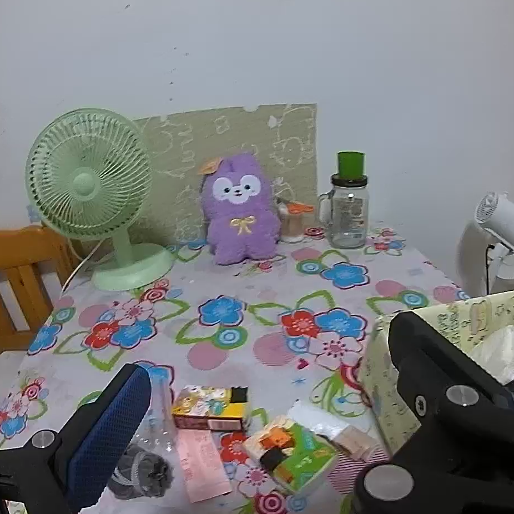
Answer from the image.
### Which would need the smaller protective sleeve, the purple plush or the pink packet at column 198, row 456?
The pink packet

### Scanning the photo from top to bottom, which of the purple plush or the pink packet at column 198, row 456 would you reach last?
The pink packet

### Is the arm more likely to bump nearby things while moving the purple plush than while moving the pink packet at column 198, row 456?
Yes

